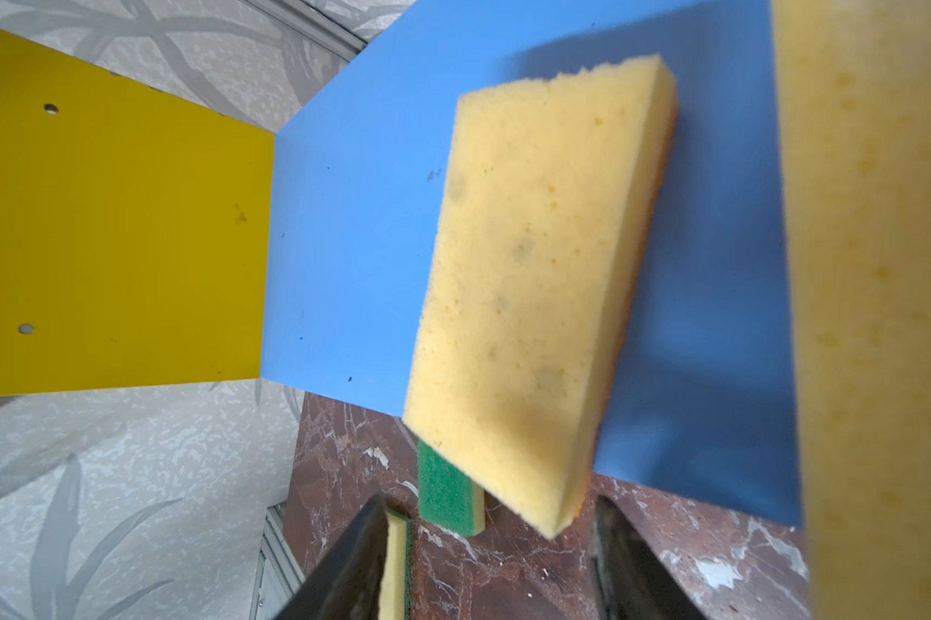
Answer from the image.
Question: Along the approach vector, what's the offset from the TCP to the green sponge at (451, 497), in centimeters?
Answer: 15.6

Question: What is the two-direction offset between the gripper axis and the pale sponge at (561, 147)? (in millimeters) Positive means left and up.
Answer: [-23, 77]

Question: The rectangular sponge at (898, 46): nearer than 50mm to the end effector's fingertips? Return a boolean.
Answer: False

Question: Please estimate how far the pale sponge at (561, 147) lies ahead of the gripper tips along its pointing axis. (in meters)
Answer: 0.046

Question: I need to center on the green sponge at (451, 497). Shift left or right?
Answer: left

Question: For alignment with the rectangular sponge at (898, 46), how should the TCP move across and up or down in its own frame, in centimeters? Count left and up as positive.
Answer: [-6.8, 9.5]

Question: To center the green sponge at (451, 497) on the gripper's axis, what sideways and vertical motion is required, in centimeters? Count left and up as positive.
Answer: [2.6, -20.3]

